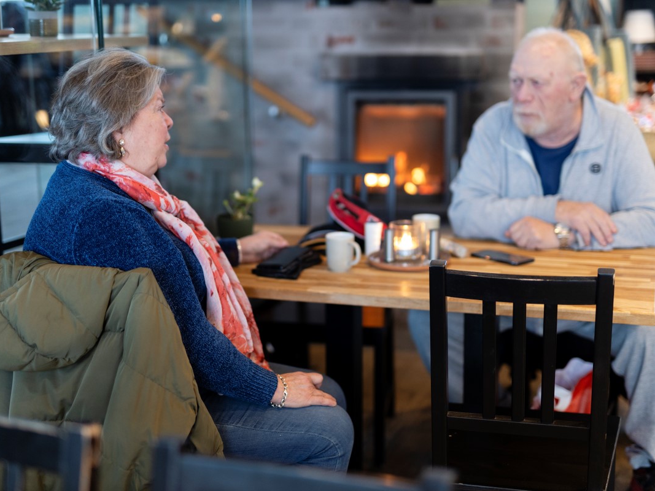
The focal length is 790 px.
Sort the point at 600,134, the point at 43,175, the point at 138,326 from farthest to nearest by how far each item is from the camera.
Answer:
the point at 600,134 > the point at 43,175 > the point at 138,326

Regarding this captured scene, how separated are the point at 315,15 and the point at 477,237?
2360 millimetres

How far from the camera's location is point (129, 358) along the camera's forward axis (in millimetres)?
1364

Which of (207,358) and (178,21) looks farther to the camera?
(178,21)

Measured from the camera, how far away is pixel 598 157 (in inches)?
89.8

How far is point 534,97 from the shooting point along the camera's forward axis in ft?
7.49

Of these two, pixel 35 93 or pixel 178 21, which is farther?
pixel 178 21

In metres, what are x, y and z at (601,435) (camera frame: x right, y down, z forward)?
(0.50, 0.35, 1.45)

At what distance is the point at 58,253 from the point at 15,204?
0.40m

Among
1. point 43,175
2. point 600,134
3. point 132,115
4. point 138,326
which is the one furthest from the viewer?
point 600,134

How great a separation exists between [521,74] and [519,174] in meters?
0.29

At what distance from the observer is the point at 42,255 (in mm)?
1545

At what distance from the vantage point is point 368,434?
2694mm

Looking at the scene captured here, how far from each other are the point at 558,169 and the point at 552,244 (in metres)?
0.32

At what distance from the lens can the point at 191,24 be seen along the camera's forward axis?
9.21 feet

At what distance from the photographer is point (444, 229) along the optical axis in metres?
4.35

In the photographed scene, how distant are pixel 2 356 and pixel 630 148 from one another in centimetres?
176

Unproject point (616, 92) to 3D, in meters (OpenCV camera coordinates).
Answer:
(1.22, -0.65, 3.35)

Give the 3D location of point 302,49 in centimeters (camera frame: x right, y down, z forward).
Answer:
(-14, -108, 435)

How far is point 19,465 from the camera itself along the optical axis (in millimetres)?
904

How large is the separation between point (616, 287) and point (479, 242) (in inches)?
20.9

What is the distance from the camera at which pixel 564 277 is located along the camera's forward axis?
1.36 meters

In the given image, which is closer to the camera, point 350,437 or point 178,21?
point 350,437
